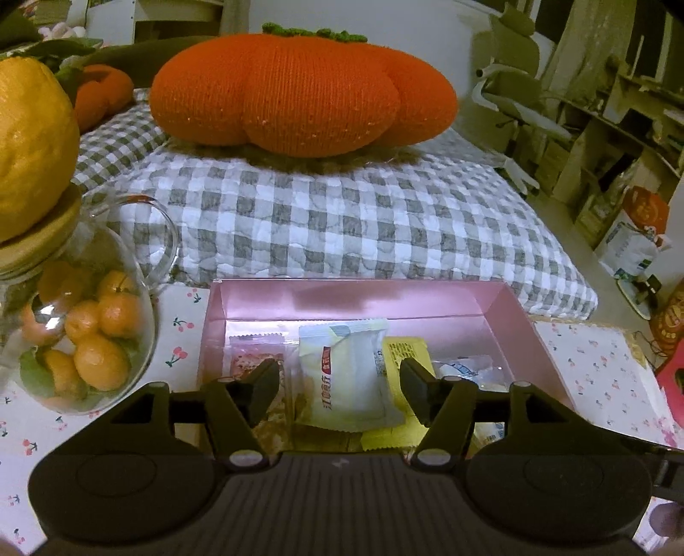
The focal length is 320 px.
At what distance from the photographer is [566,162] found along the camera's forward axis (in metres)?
1.600

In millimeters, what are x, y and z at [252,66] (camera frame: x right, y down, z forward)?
(-71, -186, 210)

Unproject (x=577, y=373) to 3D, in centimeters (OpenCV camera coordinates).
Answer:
(26.0, 9.0, 26.6)

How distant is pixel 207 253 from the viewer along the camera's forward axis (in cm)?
24.6

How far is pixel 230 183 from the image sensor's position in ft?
0.830

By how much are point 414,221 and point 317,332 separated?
0.139 m

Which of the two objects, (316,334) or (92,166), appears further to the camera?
(92,166)

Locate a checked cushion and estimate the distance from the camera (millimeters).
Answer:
(342,214), 270 millimeters

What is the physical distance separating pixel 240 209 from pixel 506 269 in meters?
0.262

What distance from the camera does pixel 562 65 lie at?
130.6cm

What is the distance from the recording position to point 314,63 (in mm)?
218

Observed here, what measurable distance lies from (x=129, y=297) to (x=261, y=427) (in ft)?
0.410

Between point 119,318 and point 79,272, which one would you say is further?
point 119,318

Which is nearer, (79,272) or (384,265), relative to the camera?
(79,272)

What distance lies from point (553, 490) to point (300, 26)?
2.148m

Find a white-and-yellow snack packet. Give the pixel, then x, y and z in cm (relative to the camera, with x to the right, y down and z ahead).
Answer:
[346,377], at (0.5, 5.2, 18.9)

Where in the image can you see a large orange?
(30, 150)

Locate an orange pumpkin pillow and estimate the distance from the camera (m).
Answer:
[299, 90], 0.212 m

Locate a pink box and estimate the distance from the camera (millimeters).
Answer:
(432,300), 268 millimeters

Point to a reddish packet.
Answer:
(252,364)

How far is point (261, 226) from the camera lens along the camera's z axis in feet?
0.830

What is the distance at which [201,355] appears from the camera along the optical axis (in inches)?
6.69

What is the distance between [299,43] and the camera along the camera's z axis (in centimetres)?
23.1
